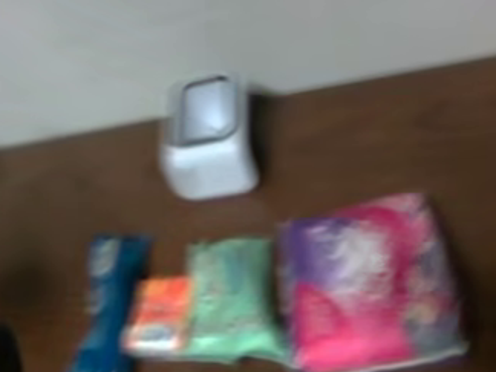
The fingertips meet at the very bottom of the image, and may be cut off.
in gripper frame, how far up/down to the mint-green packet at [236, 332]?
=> Down 20.9 cm.
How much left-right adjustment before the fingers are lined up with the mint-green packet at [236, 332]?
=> Left 1.8 cm.
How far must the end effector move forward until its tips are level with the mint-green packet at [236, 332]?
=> Roughly 23.4 cm.
